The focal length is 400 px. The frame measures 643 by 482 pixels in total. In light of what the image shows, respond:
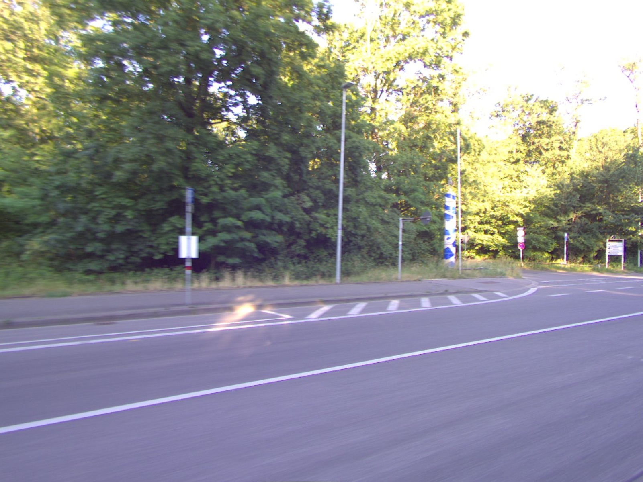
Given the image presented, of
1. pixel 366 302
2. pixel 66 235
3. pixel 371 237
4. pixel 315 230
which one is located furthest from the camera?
pixel 371 237

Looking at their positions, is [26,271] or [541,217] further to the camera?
[541,217]

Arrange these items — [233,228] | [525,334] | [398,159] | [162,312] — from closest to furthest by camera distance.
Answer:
[525,334] → [162,312] → [233,228] → [398,159]

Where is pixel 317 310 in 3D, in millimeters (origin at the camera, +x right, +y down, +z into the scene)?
(-118, 1734, 10206)

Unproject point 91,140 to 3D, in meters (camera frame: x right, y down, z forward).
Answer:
(-8.88, -3.74, 14.96)

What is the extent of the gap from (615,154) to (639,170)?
2.02m

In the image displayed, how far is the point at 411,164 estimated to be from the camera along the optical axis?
26903 millimetres

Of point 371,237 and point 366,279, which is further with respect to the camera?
point 371,237

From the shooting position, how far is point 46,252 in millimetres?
13606

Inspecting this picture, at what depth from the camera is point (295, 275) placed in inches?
728

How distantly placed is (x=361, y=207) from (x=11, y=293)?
47.5 ft

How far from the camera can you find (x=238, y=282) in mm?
14799

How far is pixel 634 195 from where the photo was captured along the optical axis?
31449 mm

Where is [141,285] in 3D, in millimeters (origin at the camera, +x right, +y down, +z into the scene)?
(-6061, 1450, 13055)

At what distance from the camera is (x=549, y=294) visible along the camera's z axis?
1423 centimetres

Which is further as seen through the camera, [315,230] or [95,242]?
[315,230]

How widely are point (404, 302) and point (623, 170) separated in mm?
30415

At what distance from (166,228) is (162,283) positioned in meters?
2.61

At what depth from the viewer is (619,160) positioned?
34406mm

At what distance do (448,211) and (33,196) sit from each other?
21290mm

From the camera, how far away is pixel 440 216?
27.3 metres

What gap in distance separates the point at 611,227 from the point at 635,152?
6.28 metres

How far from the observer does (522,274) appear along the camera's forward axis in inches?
988
